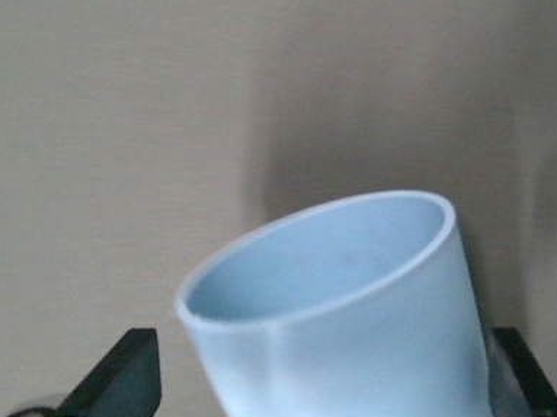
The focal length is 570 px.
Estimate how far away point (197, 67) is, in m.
0.185
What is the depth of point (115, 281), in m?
0.196
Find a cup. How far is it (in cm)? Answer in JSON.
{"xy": [332, 323], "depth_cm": 12.5}
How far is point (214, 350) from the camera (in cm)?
13.5
